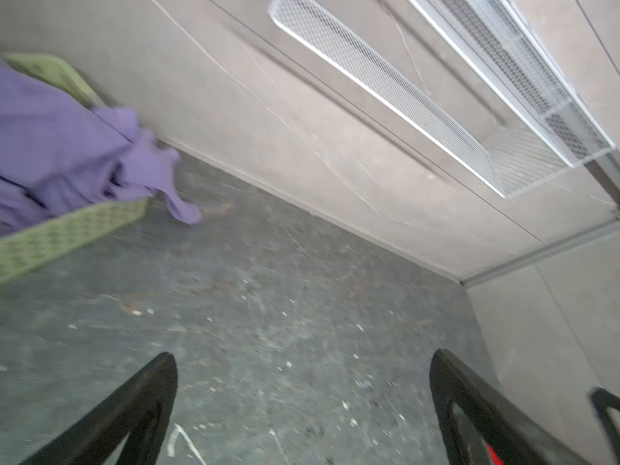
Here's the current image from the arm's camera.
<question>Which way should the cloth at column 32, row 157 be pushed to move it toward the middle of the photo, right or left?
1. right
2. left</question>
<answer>1</answer>
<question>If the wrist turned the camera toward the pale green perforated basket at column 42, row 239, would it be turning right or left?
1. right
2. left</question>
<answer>2</answer>
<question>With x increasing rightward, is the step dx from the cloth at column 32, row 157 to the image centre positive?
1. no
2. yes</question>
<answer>2</answer>
